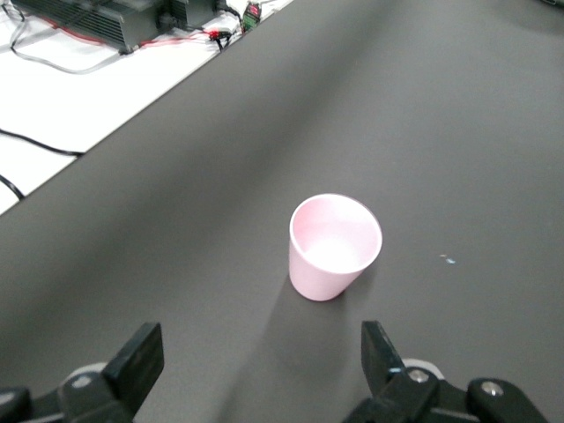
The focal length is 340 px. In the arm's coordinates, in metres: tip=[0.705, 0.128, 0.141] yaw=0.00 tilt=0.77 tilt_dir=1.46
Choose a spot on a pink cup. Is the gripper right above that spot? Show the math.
Pink cup: at (336, 233)
Where the gripper would land: (256, 399)
Error right in the image ≈ 0.071 m
Error up in the image ≈ 0.136 m
Image right, in the arm's axes = (cos(yaw), sin(yaw)) = (cos(0.00), sin(0.00)) = (1.000, 0.000)
Image up, in the arm's axes = (-sin(yaw), cos(yaw)) = (0.000, 1.000)
Move = error right × image right + error up × image up = 0.071 × (1.000, 0.000) + 0.136 × (0.000, 1.000) = (0.071, 0.136) m
Target = tip + move = (0.705, 0.128) + (0.071, 0.136) = (0.776, 0.264) m
Length of the move = √(0.071² + 0.136²) = 0.153 m
Lined up (within 0.02 m)? 0.153 ≥ 0.02, so no
